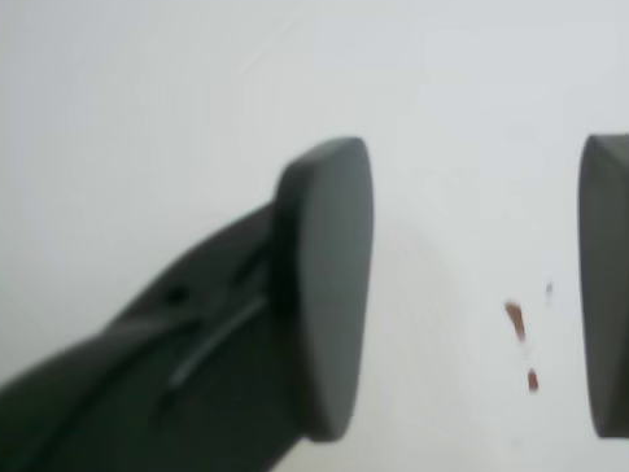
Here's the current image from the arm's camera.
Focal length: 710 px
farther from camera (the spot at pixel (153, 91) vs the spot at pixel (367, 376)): spot at pixel (153, 91)
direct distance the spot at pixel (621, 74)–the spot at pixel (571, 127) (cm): 2.3
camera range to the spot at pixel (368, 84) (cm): 22.2
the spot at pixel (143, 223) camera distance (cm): 22.8
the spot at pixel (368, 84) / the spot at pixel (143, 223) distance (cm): 7.9
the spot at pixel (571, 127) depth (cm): 19.0
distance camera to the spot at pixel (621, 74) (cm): 19.1
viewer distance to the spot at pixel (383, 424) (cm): 17.5
